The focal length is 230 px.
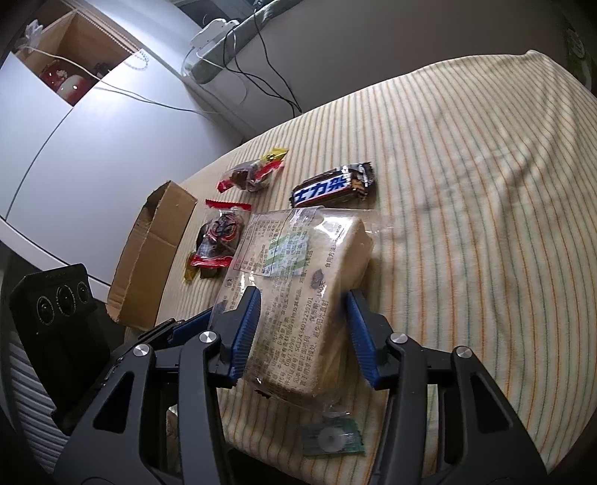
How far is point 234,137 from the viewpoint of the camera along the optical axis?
2.406ft

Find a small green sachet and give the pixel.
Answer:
[332,437]

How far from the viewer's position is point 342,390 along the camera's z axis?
0.115 metres

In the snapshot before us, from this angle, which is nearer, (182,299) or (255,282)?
(255,282)

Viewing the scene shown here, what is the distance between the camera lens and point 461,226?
0.393 feet

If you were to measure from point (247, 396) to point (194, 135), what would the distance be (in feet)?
2.244

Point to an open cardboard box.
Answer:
(149, 254)

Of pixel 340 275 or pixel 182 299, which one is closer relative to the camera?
pixel 340 275

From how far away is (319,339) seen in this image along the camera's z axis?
98mm

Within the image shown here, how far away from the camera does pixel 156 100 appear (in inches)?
18.87

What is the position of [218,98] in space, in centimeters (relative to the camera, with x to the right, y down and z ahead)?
(-26.1, -44.0, 60.6)

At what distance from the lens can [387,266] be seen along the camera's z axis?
14.1 centimetres

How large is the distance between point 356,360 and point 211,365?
9.1 centimetres

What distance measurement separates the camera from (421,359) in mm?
60

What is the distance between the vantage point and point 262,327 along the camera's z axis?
113 mm

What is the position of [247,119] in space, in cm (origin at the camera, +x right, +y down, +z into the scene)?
(-17.6, -38.7, 67.9)

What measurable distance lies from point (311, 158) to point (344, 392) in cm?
22.3

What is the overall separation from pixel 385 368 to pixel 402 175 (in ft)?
0.481

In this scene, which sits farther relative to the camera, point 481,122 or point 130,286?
point 130,286
